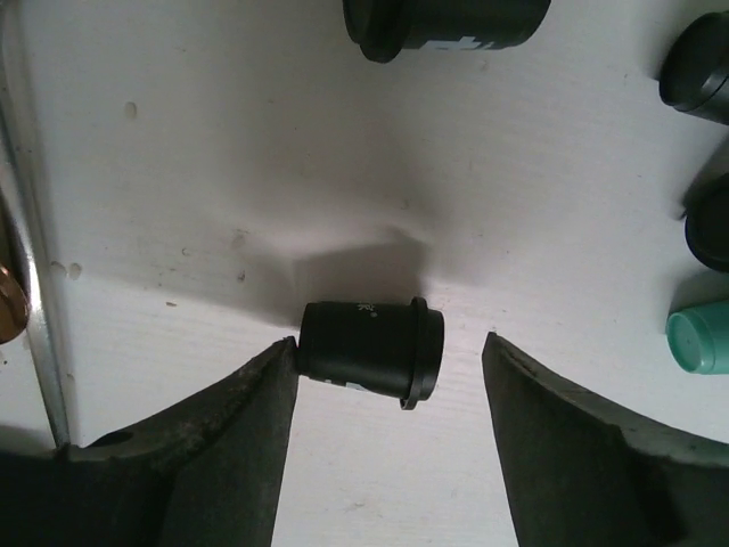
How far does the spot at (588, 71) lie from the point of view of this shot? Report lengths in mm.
127 millimeters

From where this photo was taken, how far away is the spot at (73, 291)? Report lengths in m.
0.141 meters

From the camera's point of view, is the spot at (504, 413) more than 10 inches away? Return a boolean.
False

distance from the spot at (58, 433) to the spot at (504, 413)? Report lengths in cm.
16.0 centimeters

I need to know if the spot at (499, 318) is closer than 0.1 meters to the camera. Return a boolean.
False

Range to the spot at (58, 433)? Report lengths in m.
0.165 meters

